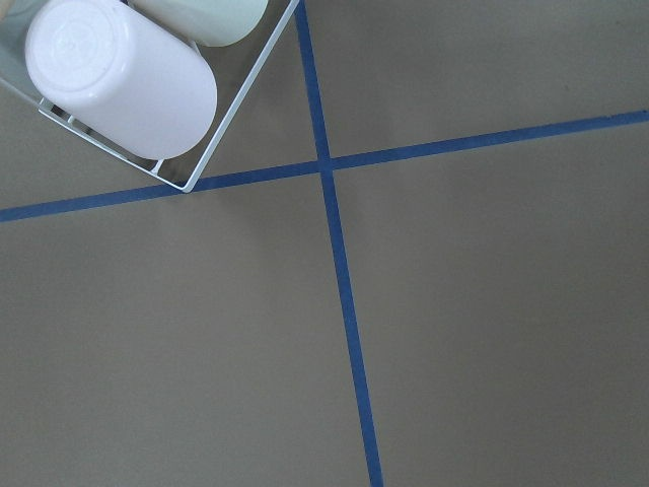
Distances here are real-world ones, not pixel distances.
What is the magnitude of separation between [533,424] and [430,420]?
8.1 cm

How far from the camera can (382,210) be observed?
1.238ft

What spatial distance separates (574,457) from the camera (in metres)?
0.37

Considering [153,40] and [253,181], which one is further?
[253,181]

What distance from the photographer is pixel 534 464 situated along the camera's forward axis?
36.7 cm

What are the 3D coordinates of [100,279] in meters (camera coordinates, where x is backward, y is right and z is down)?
(-0.372, -0.177, 0.026)

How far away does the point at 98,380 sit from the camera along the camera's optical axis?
1.205 ft

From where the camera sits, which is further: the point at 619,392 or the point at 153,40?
the point at 619,392

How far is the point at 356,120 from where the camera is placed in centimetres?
38.2

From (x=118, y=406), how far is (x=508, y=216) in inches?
13.45

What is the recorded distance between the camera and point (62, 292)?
1.217ft

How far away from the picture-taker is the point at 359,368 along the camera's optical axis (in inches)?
14.56

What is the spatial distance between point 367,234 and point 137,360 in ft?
0.68

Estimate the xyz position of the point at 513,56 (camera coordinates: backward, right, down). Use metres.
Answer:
(-0.386, 0.154, -0.156)

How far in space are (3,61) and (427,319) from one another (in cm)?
31.5

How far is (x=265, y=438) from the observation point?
0.37m

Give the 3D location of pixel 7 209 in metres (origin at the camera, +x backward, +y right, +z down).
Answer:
(-0.375, -0.253, -0.029)

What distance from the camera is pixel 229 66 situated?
381 millimetres

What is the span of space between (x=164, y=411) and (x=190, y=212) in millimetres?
156

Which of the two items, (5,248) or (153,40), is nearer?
(153,40)

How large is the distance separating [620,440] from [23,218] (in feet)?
1.65
